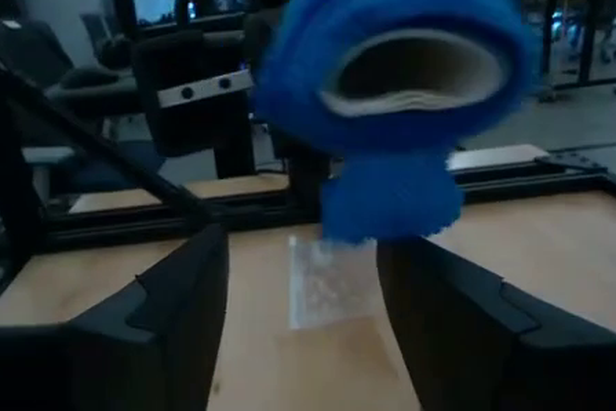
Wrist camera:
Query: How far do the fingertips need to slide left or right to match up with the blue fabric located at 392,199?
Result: right 0.6 in
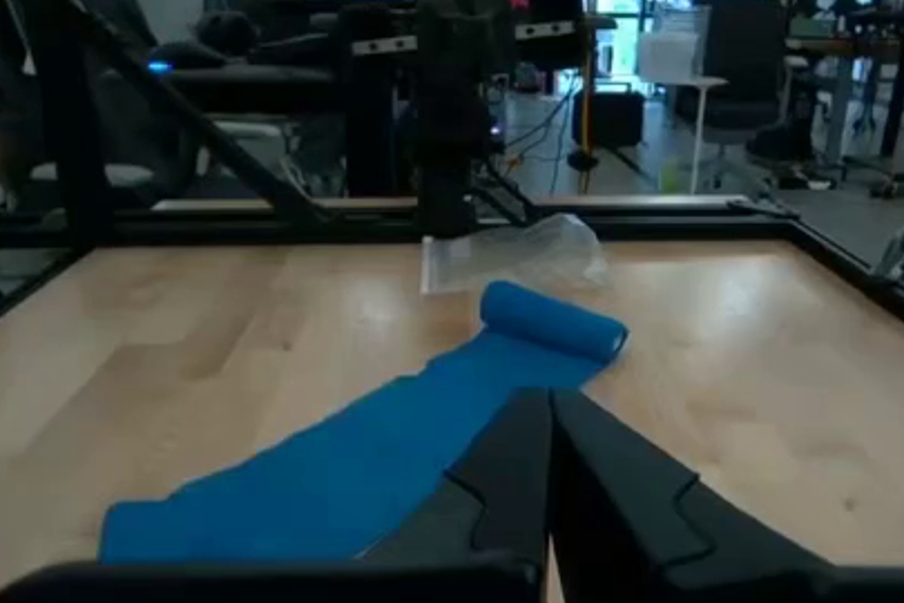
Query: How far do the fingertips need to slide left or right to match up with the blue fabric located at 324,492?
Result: left 3.4 in
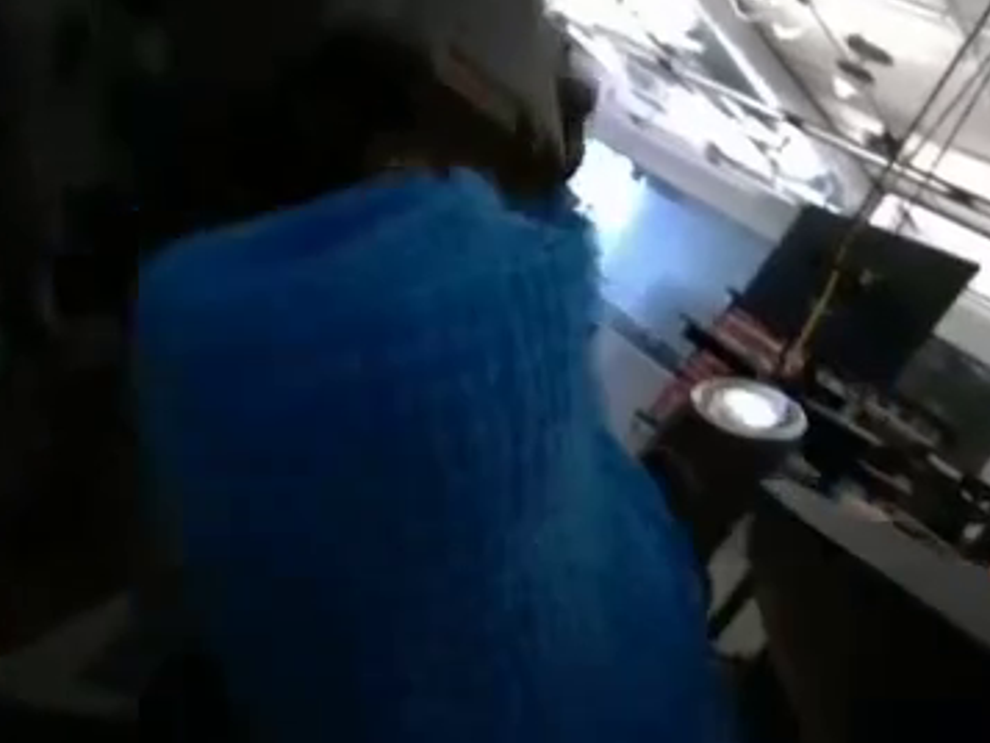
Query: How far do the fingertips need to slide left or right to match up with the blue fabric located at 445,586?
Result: left 0.4 in
